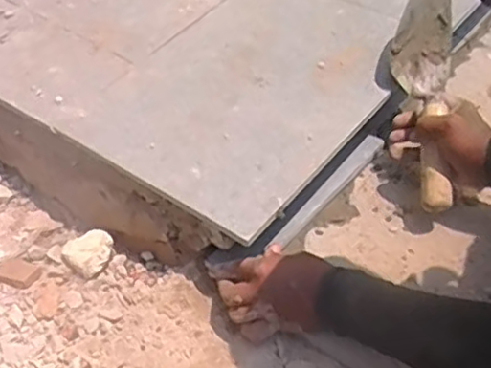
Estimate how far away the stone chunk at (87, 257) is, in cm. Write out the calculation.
Edges: (108, 233), (71, 269)
True size ≈ 6.8 cm
Apparent size = √((108 - 71)² + (269 - 233)²) = 52 px
Focal length ≈ 640 px
Depth = focal length · true size / apparent size = 640 · 6.8 / 52 = 83.7 cm
